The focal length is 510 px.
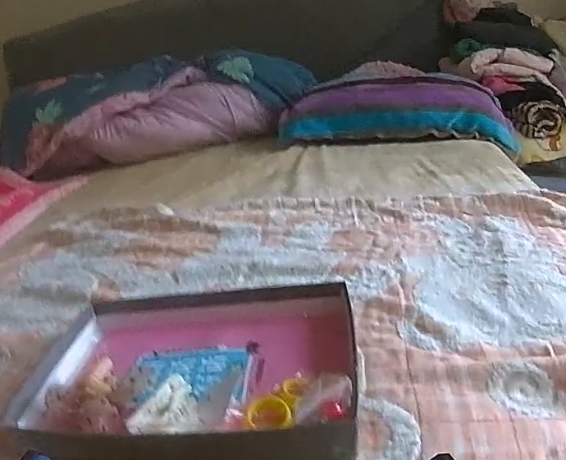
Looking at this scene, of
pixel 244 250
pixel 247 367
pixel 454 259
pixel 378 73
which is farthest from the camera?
pixel 378 73

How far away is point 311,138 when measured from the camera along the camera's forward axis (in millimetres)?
1380

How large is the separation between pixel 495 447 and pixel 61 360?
1.400ft

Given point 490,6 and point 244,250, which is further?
point 490,6

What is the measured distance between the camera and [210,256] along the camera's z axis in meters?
0.739

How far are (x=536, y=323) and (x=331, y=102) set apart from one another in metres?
0.991

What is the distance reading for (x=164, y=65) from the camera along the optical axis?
1619mm

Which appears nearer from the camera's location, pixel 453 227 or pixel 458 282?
pixel 458 282

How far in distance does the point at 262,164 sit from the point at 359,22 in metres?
1.171

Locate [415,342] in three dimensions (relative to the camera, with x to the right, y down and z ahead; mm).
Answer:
(132, 107, 475)

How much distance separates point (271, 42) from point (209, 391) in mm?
1955

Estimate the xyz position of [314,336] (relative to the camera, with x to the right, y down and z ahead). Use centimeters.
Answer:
(3.3, 10.8, 50.8)

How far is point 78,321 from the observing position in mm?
533

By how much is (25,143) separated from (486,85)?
1.505 metres

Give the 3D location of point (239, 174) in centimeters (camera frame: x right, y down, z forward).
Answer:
(-10.0, -13.1, 117.1)

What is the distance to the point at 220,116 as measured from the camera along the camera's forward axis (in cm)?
148.5

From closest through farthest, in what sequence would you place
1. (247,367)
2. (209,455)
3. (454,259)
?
(209,455) < (247,367) < (454,259)

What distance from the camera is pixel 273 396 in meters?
0.408

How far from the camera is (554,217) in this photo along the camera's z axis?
0.730 m

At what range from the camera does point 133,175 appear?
1.370m

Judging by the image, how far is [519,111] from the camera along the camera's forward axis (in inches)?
59.58

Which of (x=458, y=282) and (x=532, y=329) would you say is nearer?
(x=532, y=329)

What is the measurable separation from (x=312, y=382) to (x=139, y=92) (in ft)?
4.280
